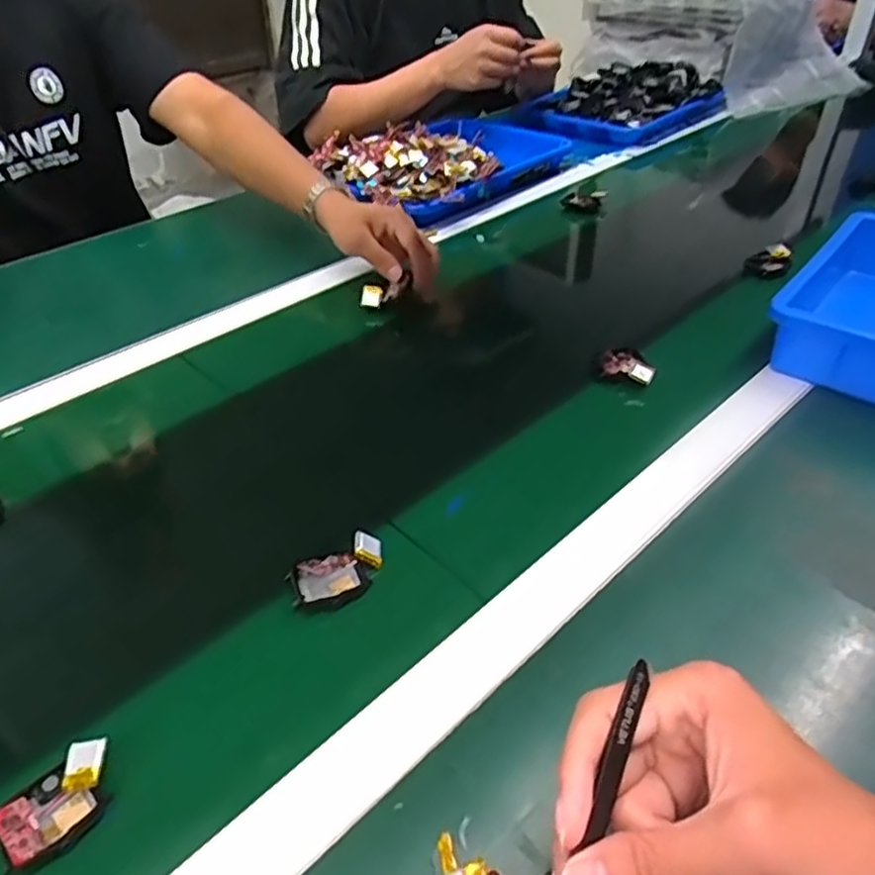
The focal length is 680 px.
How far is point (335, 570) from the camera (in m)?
0.42
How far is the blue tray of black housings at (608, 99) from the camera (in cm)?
120.1
